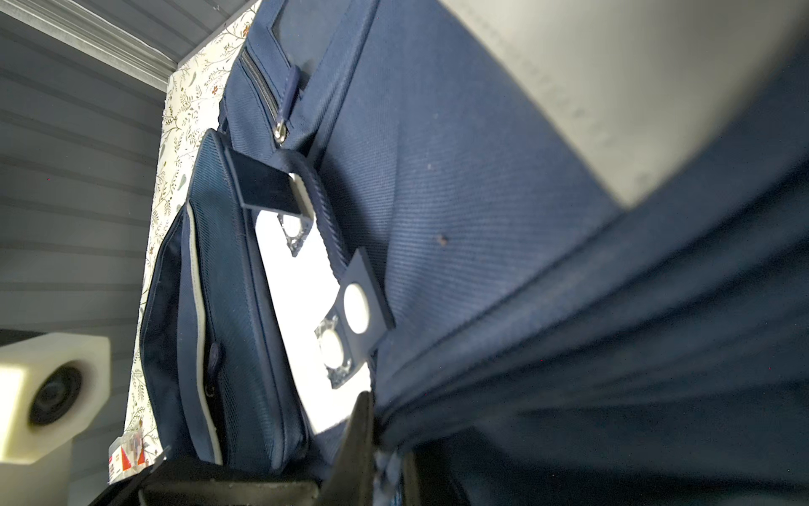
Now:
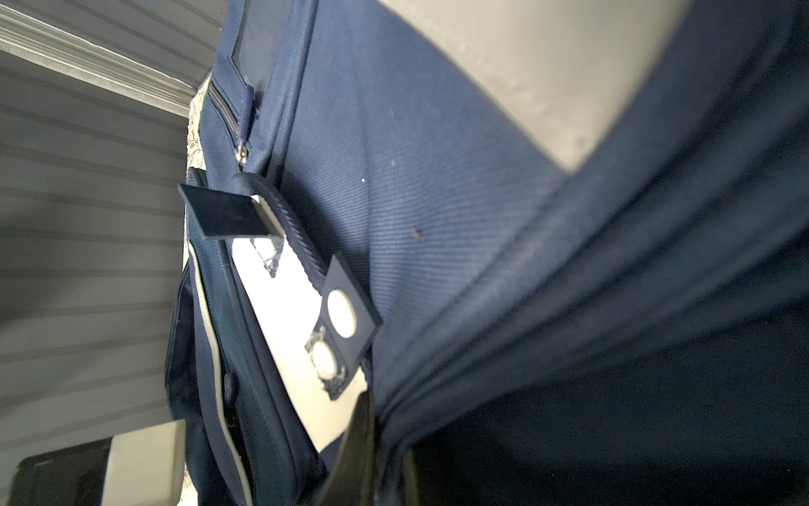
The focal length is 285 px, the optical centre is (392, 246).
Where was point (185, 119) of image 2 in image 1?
[161, 93]
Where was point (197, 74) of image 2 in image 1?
[180, 47]
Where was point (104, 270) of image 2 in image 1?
[55, 244]
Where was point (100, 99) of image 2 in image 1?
[65, 57]
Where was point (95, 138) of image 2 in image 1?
[56, 99]
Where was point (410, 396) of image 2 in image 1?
moved
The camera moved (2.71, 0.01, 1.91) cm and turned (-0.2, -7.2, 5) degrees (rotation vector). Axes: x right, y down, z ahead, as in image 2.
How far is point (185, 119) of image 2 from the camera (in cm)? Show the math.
Match in image 1: (161, 93)
Lens distortion: small, but non-square pixels can throw off triangulation
Depth ≈ 60.8 cm
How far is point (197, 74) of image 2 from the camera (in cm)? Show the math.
Match in image 1: (180, 47)
Lens distortion: small, but non-square pixels can throw off triangulation
Depth ≈ 55.6 cm
